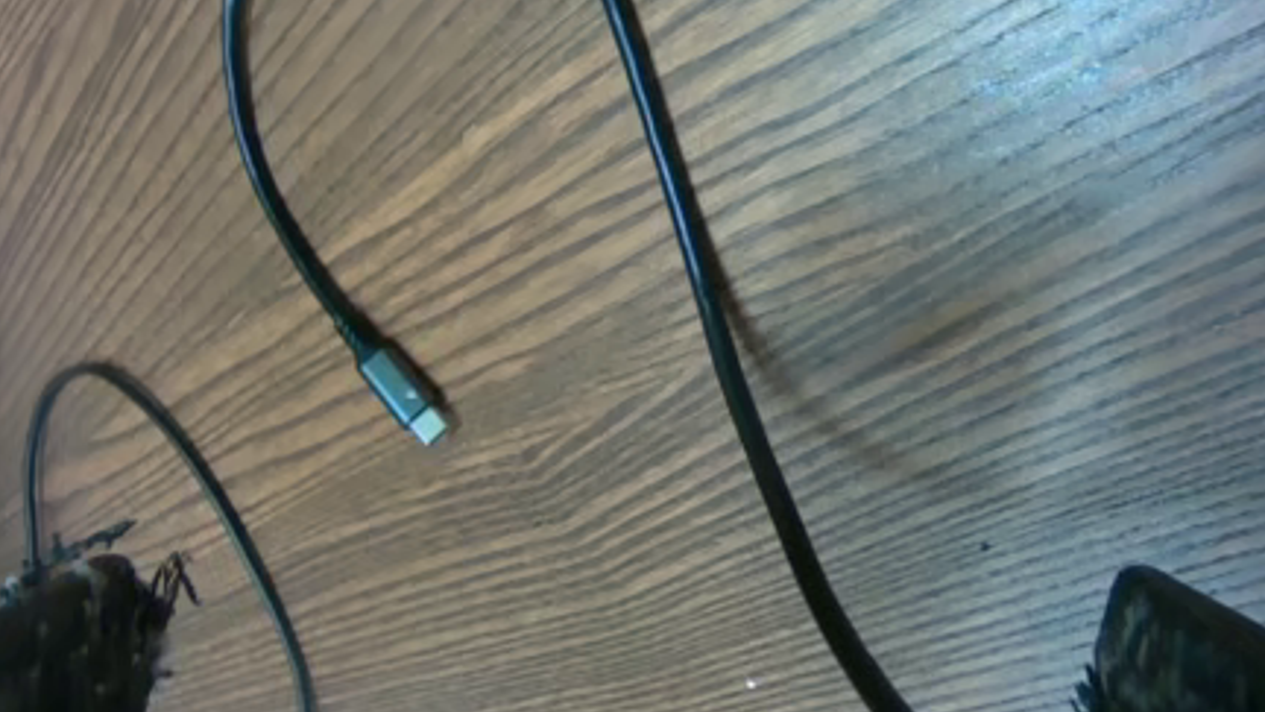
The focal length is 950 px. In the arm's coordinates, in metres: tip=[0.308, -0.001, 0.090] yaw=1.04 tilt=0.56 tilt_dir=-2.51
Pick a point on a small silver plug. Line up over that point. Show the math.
Small silver plug: pixel (402, 399)
Spot straight below the gripper: (909, 352)
Gap right in the picture ≈ -0.129 m
Gap up in the picture ≈ -0.033 m
Picture right, in the arm's axes = (cos(yaw), sin(yaw)) = (cos(1.04), sin(1.04)) = (0.506, 0.862)
Picture up, in the arm's axes = (-sin(yaw), cos(yaw)) = (-0.862, 0.506)
Move = gap right · picture right + gap up · picture up = -0.129 · (0.506, 0.862) + (-0.033) · (-0.862, 0.506) = (-0.037, -0.128) m
Target = tip + move = (0.308, -0.001) + (-0.037, -0.128) = (0.271, -0.129) m
Distance to move = √((-0.037)² + (-0.128)²) = 0.133 m
Lined up before the move (within 0.02 m)? 0.133 ≥ 0.02, so no
